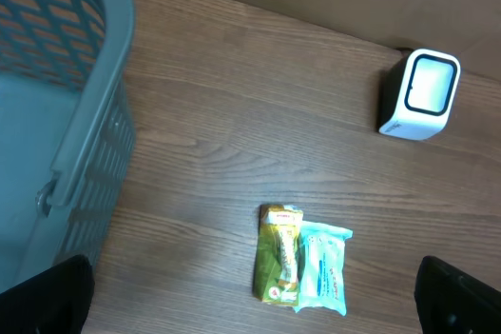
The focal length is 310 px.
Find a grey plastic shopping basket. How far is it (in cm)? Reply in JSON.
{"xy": [40, 134], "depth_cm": 42.3}
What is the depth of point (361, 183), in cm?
50.1
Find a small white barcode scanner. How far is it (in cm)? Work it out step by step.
Pixel: (420, 85)
Opposite edges: (407, 138), (428, 50)
Size in pixels = √((428 − 407)² + (138 − 50)²) = 90 px
Physical size ≈ 13.6 cm
Distance = focal length × physical size / size in pixels = 310 × 13.6 / 90 = 46.8 cm
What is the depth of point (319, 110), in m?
0.511
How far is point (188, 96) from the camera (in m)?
0.482
